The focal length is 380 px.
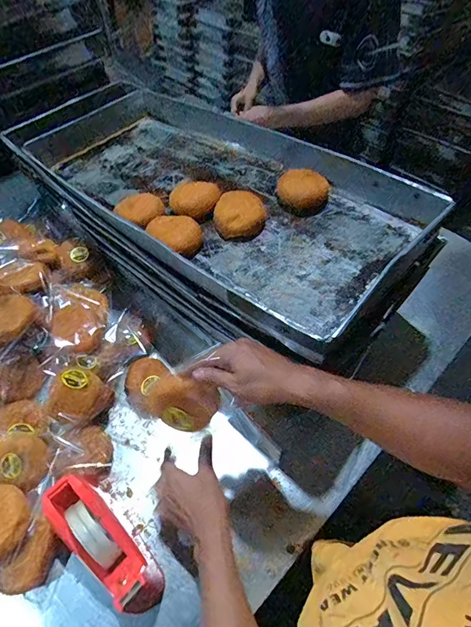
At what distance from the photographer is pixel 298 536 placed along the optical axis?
59.7 centimetres

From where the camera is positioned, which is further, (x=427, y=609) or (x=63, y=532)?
(x=63, y=532)

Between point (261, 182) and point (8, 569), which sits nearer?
point (8, 569)

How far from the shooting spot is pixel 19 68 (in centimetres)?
108.4

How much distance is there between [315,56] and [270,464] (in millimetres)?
1147

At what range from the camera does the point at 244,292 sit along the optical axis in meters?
0.606

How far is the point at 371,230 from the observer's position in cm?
67.2

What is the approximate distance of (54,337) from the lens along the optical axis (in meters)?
0.705

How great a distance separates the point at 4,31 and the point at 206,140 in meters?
0.694

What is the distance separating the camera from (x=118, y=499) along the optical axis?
62.4cm

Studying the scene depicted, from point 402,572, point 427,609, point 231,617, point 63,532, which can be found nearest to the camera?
point 427,609

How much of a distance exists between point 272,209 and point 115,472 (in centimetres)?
55.1

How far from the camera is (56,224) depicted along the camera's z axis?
922 millimetres

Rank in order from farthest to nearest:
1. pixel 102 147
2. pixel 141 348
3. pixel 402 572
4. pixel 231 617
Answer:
pixel 102 147, pixel 141 348, pixel 231 617, pixel 402 572

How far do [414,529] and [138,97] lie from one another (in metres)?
1.126

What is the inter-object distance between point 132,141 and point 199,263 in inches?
20.64

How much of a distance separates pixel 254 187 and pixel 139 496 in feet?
2.017

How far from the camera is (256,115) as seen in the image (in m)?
1.033

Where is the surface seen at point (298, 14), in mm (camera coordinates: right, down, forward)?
(179, -857, 1075)

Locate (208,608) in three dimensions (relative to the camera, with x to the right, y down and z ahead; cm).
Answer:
(-3.0, 32.6, 41.4)

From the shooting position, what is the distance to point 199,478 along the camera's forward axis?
53.1 cm

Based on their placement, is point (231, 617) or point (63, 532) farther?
point (63, 532)

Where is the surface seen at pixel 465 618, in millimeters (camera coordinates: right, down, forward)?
(147, 195, 240)
